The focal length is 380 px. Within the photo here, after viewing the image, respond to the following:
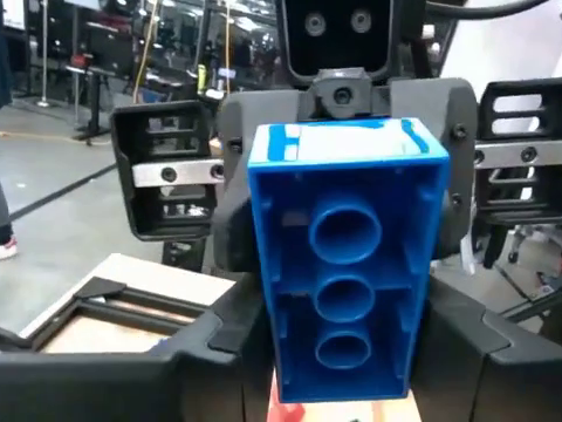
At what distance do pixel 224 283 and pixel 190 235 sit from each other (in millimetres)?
614

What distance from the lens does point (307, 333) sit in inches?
3.27

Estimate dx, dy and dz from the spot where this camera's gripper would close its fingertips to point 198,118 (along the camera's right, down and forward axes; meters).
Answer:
(-0.051, -0.059, 0.056)

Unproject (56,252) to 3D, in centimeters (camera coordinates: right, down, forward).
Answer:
(-128.2, 23.9, 222.9)

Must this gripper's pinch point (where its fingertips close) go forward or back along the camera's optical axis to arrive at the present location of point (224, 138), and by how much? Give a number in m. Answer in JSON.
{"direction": "forward", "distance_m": 0.029}

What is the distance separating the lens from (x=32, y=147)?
3678mm

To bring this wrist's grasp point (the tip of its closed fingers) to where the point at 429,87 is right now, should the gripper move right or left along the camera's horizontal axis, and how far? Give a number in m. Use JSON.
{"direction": "right", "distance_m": 0.034}

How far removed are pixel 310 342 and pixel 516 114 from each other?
132mm

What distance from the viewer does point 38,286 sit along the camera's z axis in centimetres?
193.4

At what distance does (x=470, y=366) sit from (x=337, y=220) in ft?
0.110

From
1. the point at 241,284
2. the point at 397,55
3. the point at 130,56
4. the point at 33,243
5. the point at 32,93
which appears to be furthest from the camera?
the point at 32,93

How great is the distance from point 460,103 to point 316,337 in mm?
93

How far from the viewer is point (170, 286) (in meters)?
0.712

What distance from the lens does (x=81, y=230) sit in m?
2.517

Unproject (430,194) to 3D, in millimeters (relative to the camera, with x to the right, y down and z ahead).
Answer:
(24, -3, 60)

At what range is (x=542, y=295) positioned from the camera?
1.747 ft

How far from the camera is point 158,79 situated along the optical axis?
417.7cm

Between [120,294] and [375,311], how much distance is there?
647 millimetres

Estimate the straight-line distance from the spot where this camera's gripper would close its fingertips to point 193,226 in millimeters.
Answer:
86

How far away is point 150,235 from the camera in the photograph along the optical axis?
6.53 inches

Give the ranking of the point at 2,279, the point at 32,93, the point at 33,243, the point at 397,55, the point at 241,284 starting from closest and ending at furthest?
the point at 241,284 → the point at 397,55 → the point at 2,279 → the point at 33,243 → the point at 32,93

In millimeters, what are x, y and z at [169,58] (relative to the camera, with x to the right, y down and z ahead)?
(-1213, -1665, 4203)

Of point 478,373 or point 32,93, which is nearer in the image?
point 478,373

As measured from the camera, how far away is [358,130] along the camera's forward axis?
7.1 cm

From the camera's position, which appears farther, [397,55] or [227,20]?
[227,20]

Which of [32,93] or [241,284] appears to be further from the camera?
[32,93]

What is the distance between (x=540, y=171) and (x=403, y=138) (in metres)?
0.125
